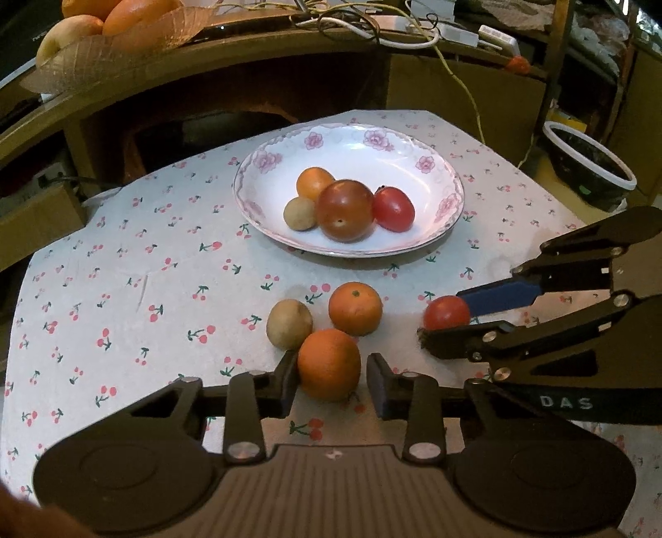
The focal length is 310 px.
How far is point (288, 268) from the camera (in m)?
0.216
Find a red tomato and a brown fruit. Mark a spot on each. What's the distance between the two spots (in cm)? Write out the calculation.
Red tomato: at (447, 313), depth ≈ 16.5 cm
Brown fruit: at (289, 325), depth ≈ 16.3 cm
Gap across the image ≈ 8.8 cm
Depth gap = 16.5 - 16.3 = 0.2 cm
Straight-line distance = sqrt(gap across the image^2 + depth gap^2) = sqrt(8.8^2 + 0.2^2) = 8.8 cm
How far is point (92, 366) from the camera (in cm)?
15.7
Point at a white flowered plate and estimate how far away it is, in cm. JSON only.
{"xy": [348, 129], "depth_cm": 28.7}
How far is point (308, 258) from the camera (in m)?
0.221
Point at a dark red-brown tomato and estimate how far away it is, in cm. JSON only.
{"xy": [344, 210], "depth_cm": 19.8}
